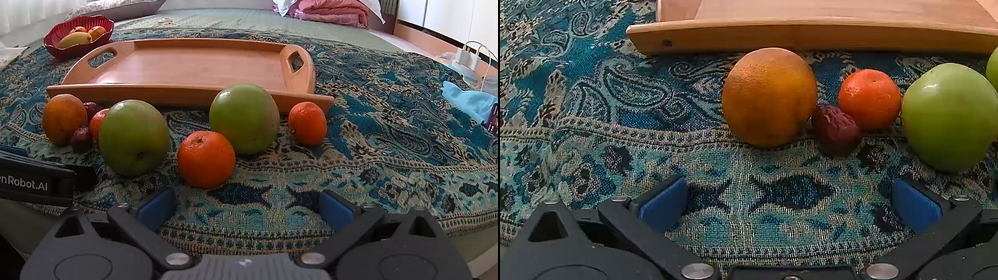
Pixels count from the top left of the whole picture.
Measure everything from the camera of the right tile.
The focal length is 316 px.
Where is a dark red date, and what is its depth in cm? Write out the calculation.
Position in the image: (836, 129)
Edge pixels: (813, 112), (854, 147)
Apparent size = sqrt((854 - 813)^2 + (147 - 112)^2) = 54 px
Physical size ≈ 2.8 cm
Distance from the camera = focal length * physical size / apparent size = 316 * 2.8 / 54 = 16.4 cm
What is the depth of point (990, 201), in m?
0.142
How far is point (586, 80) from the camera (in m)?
0.189
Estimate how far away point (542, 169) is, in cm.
14.3
